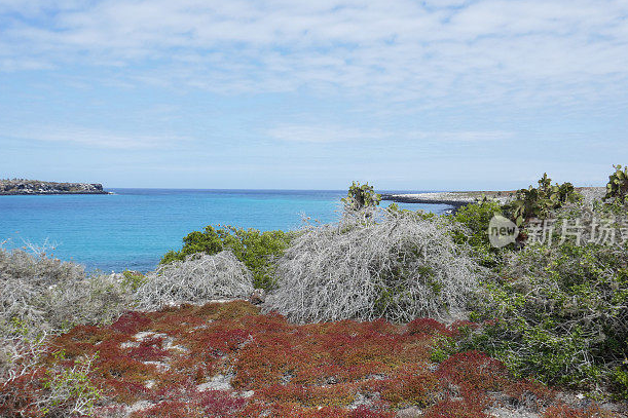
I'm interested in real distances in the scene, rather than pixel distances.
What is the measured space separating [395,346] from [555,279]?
3.34 meters

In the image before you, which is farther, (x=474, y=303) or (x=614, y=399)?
(x=474, y=303)

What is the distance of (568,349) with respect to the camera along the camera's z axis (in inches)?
247

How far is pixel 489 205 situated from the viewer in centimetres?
1561

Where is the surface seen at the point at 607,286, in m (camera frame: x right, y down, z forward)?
(4.95, 1.31, 6.91)

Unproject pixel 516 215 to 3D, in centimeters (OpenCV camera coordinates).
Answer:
(687, 24, 1400)

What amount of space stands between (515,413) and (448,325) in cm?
506

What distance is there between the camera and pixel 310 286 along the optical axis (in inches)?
471

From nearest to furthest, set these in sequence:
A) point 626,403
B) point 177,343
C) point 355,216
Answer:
point 626,403 → point 177,343 → point 355,216

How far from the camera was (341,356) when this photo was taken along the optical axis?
26.6 ft

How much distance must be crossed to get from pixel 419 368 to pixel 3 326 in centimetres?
732

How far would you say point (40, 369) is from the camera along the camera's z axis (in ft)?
20.8

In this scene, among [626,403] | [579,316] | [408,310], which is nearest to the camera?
[626,403]

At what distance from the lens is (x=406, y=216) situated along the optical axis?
12681 millimetres

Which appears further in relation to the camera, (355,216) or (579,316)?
(355,216)

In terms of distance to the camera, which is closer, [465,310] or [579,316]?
[579,316]

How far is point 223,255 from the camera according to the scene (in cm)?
1538

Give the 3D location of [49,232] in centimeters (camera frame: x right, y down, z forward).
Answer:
(-3302, 303, 5014)

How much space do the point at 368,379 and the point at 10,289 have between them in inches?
366

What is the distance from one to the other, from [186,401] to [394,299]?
21.1 feet

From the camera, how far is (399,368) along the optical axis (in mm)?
7402

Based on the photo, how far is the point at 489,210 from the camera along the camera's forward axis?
15291 millimetres

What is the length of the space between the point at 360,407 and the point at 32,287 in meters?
9.86
